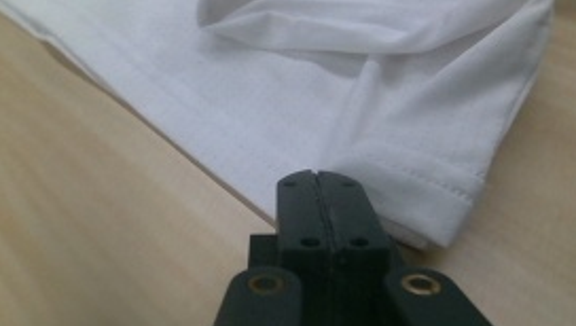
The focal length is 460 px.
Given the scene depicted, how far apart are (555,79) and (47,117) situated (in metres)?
0.171

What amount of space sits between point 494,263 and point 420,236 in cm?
1.8

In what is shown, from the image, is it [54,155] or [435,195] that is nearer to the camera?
[435,195]

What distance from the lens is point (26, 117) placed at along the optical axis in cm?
16.1

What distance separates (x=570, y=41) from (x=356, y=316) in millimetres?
134

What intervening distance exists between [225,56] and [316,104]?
0.043m

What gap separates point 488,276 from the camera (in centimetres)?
10.0

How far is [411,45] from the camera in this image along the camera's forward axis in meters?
0.150

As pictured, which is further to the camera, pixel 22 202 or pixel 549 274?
pixel 22 202

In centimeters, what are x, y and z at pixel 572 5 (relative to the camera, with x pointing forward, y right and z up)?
(16.7, 10.1, 5.6)

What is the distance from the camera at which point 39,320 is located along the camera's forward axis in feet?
0.397

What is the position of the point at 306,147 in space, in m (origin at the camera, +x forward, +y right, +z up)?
(0.141, 0.005, 0.005)

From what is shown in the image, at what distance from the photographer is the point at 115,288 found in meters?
0.125

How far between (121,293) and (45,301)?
22mm

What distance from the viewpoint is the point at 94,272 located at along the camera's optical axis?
12.9 centimetres

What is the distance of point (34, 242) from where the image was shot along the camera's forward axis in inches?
5.29

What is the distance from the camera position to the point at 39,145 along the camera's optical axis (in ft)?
0.505

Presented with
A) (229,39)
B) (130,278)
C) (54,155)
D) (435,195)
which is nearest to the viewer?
(435,195)

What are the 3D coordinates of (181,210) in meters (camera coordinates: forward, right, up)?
(0.135, -0.032, -0.014)

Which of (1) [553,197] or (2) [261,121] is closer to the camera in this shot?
(1) [553,197]

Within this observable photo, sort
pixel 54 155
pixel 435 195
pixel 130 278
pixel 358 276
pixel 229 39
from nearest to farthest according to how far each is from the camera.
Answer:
pixel 358 276, pixel 435 195, pixel 130 278, pixel 54 155, pixel 229 39

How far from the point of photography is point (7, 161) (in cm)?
15.0
